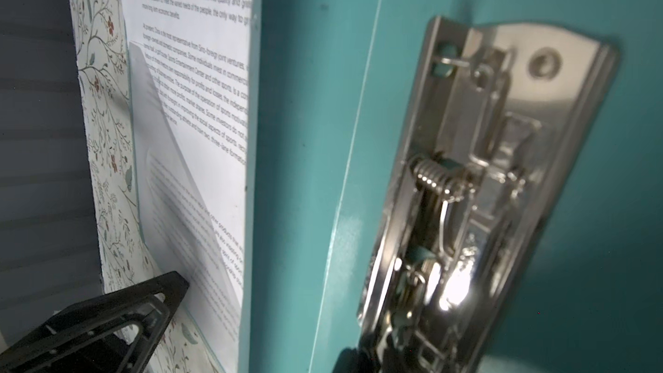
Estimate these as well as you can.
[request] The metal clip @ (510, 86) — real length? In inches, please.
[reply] 3.1 inches
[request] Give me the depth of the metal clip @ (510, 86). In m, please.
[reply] 0.061 metres
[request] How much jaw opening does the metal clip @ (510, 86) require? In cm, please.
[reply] 3.2 centimetres
